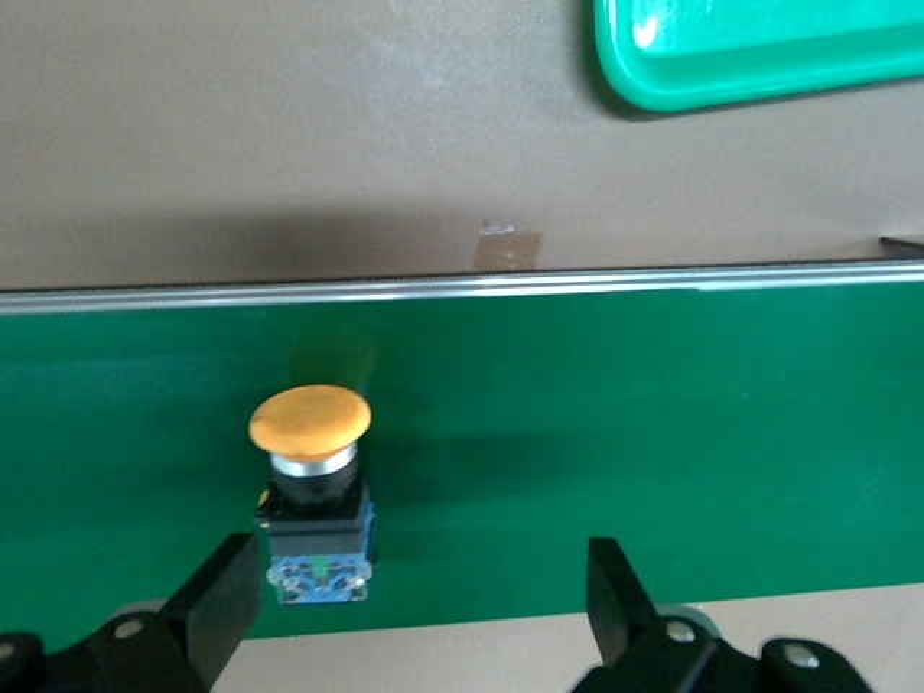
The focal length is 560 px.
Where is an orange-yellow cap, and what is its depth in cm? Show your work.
Pixel: (309, 422)
Edges: (250, 424), (368, 424)
Span in pixels = 368 - 250 = 118 px
Physical span ≈ 3.9 cm
Distance from the camera = focal length * physical span / span in pixels = 560 * 3.9 / 118 = 18.5 cm
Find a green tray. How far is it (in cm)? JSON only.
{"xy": [672, 54], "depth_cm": 23.5}
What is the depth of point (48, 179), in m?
0.235
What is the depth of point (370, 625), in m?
0.242
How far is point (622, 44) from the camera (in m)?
0.213
